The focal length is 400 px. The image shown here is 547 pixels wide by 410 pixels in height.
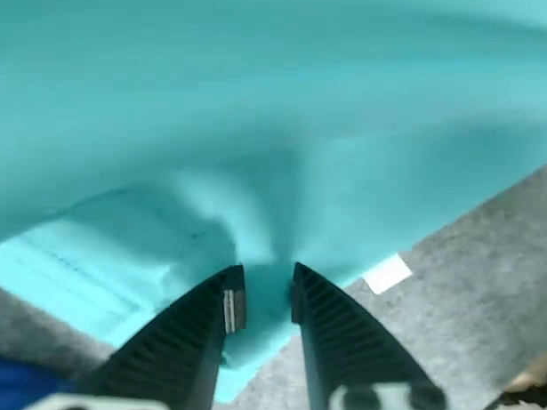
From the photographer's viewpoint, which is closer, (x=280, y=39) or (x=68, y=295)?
(x=280, y=39)

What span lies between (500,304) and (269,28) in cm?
15.4

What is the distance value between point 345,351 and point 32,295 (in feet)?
0.310

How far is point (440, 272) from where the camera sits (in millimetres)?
159

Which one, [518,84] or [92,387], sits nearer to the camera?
[92,387]

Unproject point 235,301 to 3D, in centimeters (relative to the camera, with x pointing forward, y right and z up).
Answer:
(11.5, -1.1, -2.8)

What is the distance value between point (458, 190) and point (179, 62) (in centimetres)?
10.1

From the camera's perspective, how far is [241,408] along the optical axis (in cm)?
17.3

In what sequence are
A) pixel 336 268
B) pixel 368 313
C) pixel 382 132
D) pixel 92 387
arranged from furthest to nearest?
pixel 336 268
pixel 382 132
pixel 368 313
pixel 92 387

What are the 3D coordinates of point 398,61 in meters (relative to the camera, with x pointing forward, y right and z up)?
(0.111, 0.034, 0.039)

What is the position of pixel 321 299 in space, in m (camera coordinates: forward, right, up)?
(0.110, 0.013, -0.026)

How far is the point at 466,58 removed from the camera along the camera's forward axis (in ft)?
0.378

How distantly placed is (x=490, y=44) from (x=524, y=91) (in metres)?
0.020

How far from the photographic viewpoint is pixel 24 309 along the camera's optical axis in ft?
0.403

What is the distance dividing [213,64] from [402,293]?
0.113 metres

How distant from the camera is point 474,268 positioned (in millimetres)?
162

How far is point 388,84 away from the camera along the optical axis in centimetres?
11.3

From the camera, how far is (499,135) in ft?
0.435

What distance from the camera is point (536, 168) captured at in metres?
0.143

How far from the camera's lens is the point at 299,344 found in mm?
160

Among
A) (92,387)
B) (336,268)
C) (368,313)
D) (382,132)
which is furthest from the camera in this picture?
(336,268)

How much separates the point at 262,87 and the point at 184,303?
0.062m

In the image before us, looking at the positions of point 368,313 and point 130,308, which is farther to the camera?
point 130,308
